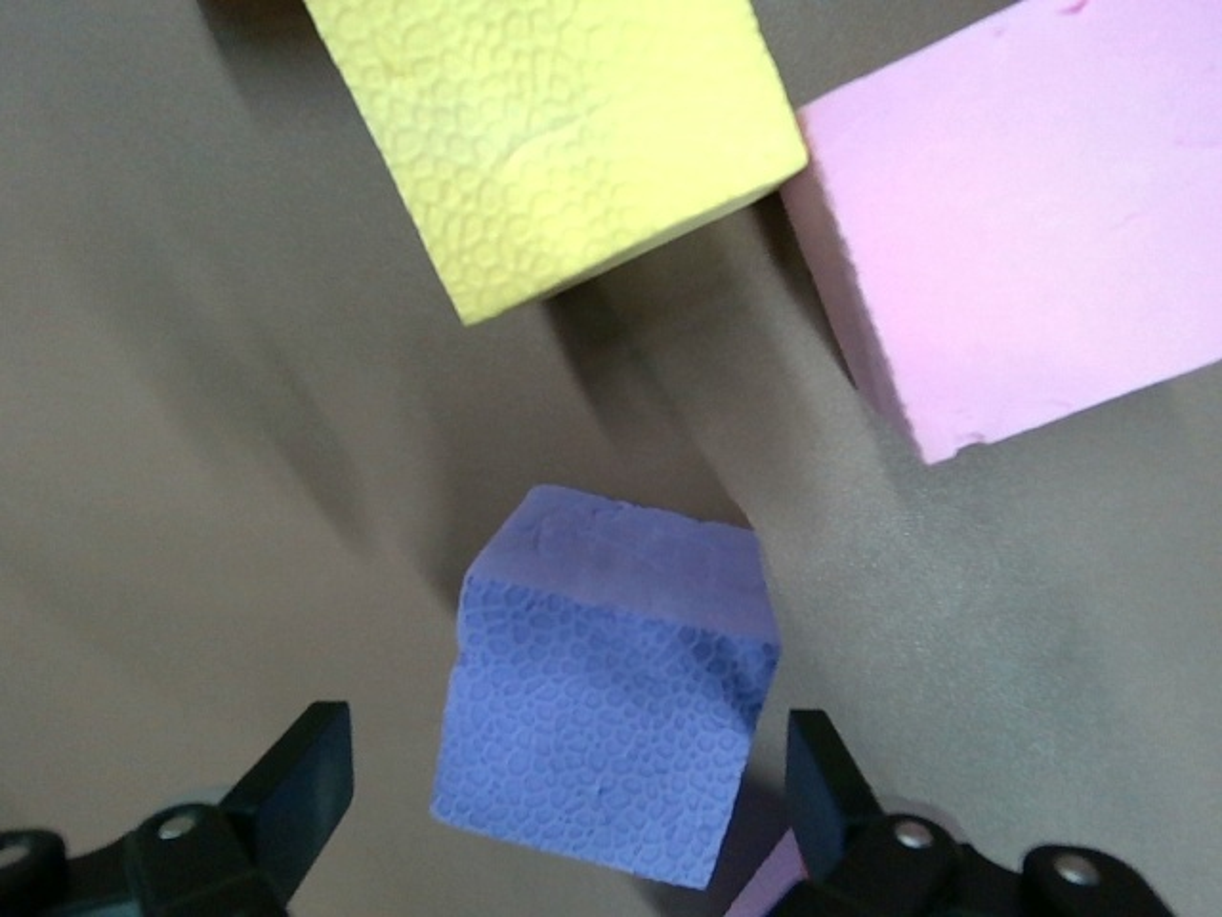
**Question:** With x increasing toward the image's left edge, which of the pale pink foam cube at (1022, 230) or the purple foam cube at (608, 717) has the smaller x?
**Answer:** The pale pink foam cube

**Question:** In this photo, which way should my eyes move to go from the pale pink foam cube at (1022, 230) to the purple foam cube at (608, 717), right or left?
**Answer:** Left

